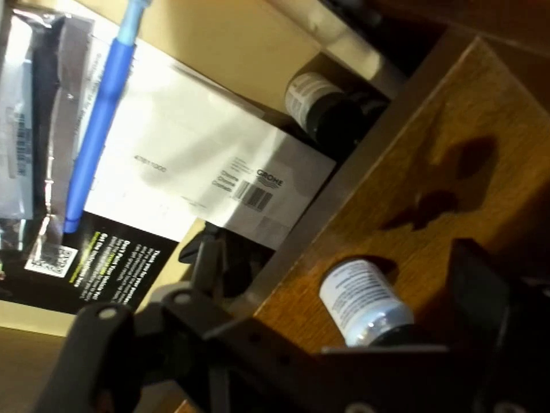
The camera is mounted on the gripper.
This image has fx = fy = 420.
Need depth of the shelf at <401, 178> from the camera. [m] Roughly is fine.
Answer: I'd estimate 0.18m.
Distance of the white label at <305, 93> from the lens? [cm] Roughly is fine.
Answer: Looks like 25cm.
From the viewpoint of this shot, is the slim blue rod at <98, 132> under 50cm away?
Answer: yes
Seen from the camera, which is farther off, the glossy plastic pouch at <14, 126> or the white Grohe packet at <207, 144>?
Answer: Farther: the white Grohe packet
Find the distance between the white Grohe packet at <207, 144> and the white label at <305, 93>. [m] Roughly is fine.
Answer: Somewhere around 0.07m.
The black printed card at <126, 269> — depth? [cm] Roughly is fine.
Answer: Roughly 30cm from the viewpoint.
